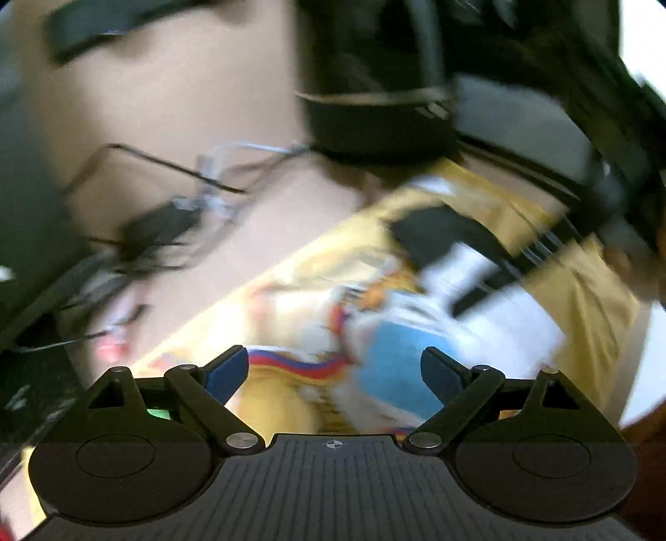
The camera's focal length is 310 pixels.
Which lies at a shorter distance from the camera: the spot at column 592, row 380 or the spot at column 443, row 521?
Answer: the spot at column 443, row 521
Which of the two, the spot at column 101, row 221 or the spot at column 478, row 378, is further from the camera?
Answer: the spot at column 101, row 221
What is the depth value of the spot at column 69, row 236?
Answer: 8.7in
Give me the range from the camera to the spot at column 214, row 236.
Answer: 16.0in
